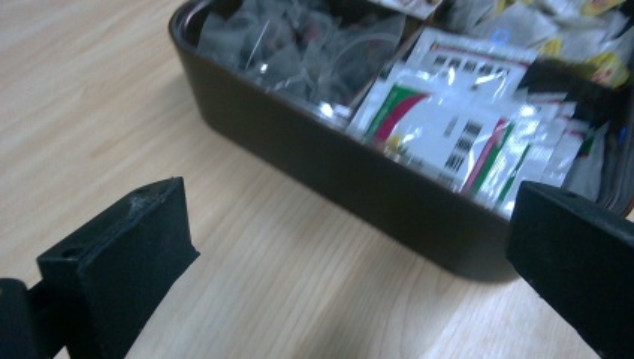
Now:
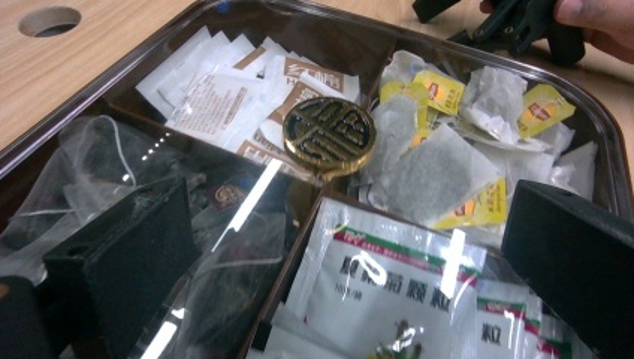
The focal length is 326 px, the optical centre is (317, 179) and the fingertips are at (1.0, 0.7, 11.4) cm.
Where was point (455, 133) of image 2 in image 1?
[525, 9]
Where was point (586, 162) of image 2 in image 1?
[630, 37]
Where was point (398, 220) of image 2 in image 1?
[476, 40]
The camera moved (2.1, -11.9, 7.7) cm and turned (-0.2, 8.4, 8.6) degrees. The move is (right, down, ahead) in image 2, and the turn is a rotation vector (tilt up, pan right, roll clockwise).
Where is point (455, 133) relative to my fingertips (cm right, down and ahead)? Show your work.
In image 1: (525, 9)
Lens distortion: small
With the camera's turn undone = (525, 9) rotated by (0.2, -8.4, -8.6) degrees = (439, -4)
Disparity in y = -4 − 133 = -137 px
Pixels from centre = -4 − 179 = -183 px
Depth = (focal length × move down − pixels from centre × move ahead) ÷ disparity = (326 × (-11.9) − (-183) × 7.7) ÷ (-137) = (-3879.4 − (-1409.1)) ÷ (-137) = -2470.3 ÷ (-137) = 18.0 cm
Right of the camera = (x − centre x) × depth ÷ focal length = (455 − 317) × 18.0 ÷ 326 = 7.6 cm
Down from the camera = (y − centre y) × depth ÷ focal length = (133 − 179) × 18.0 ÷ 326 = -2.5 cm
From the fingertips = (right, down, depth) − fingertips = (7.6, -2.5, 18.0) − (1.0, 0.7, 11.4) = (6.6, -3.2, 6.6) cm
If I closed now, would that point be between the fingertips? no
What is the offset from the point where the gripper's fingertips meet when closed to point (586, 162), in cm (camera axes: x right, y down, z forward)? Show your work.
In image 1: (630, 37)
Lens distortion: small
With the camera's turn undone = (630, 37) rotated by (0.2, -8.4, -8.6) degrees = (529, 14)
Disparity in y = 14 − 162 = -148 px
Pixels from centre = 14 − 179 = -165 px
Depth = (focal length × move down − pixels from centre × move ahead) ÷ disparity = (326 × (-11.9) − (-165) × 7.7) ÷ (-148) = (-3879.4 − (-1270.5)) ÷ (-148) = -2608.9 ÷ (-148) = 17.6 cm
Right of the camera ≈ 14.8 cm
Down from the camera ≈ -1.0 cm
From the fingertips = (right, down, depth) − fingertips = (14.8, -1.0, 17.6) − (1.0, 0.7, 11.4) = (13.8, -1.7, 6.2) cm
If I closed now, would that point be between the fingertips? no
